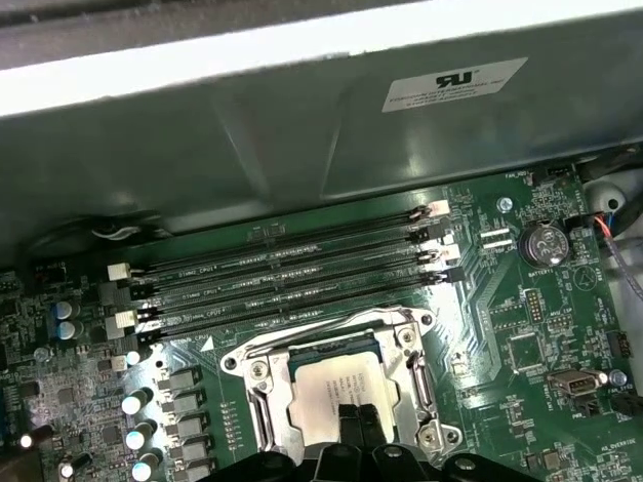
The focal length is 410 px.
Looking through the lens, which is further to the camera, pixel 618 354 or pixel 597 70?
pixel 618 354

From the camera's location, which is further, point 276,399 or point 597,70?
point 276,399

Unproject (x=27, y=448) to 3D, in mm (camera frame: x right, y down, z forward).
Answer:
(-128, 90, 174)

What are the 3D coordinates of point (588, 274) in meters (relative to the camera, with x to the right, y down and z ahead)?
(0.134, 0.017, 0.202)

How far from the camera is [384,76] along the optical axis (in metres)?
0.081

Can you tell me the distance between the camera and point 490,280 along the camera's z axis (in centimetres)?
19.8

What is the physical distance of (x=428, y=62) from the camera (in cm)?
7.8

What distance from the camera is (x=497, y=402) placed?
0.630 feet

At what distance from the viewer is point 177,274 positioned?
0.615 ft

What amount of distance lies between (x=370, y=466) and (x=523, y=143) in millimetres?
132

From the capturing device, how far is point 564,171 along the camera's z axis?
20.4 cm

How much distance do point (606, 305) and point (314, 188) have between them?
159 mm

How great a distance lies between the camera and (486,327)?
0.642 feet

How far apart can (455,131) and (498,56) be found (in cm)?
4.7

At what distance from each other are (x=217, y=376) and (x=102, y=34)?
0.163 m

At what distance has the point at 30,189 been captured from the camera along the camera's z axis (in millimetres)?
107

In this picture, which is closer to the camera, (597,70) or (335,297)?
(597,70)

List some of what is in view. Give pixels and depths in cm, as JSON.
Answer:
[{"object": "cpu cover", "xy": [269, 410], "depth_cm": 18.1}, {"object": "thin metal lever", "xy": [333, 325], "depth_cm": 18.8}, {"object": "case wall", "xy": [304, 149], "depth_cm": 11.5}]
